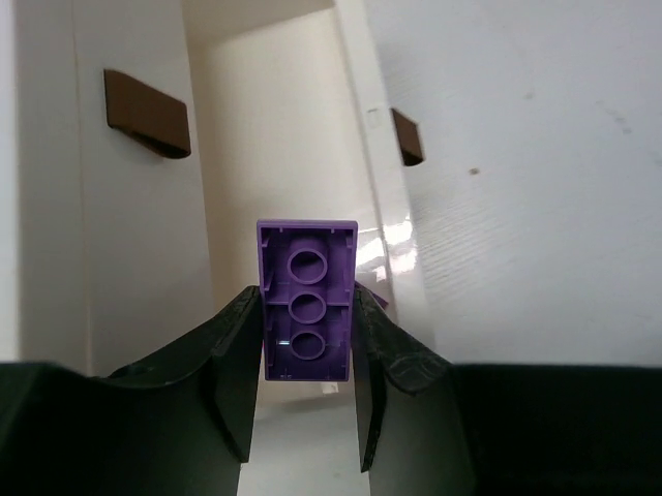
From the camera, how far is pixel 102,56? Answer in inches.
approx. 5.3 inches
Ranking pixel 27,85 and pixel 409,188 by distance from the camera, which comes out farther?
pixel 409,188
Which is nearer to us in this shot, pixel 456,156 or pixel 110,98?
pixel 110,98
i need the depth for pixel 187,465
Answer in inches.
approx. 2.7 inches
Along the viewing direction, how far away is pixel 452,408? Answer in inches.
approx. 1.7 inches
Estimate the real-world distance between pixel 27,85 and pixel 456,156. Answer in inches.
approx. 11.2 inches
